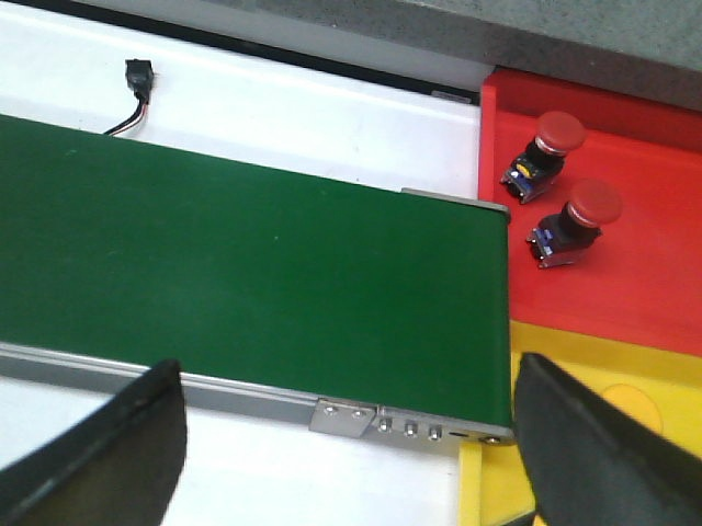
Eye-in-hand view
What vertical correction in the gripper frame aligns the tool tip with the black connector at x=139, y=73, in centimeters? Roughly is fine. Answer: Shift 5 cm up.
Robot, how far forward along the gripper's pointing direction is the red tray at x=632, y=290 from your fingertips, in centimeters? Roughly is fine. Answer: Looks like 30 cm.
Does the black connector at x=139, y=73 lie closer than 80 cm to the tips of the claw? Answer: yes
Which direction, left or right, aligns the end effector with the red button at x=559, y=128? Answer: I'm going with right.
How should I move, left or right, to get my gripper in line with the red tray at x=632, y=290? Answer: From what I can see, right.
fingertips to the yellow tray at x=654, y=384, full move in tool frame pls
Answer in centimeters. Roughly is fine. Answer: It's 22 cm to the right, 16 cm down and 24 cm forward.
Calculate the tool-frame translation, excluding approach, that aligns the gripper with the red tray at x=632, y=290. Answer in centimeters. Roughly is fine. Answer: In the gripper's frame, pointing the fingers straight at the red tray at x=632, y=290 calls for a shift of 22 cm to the right and 11 cm down.
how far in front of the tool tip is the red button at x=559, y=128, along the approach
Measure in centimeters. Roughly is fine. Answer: Around 32 cm forward.
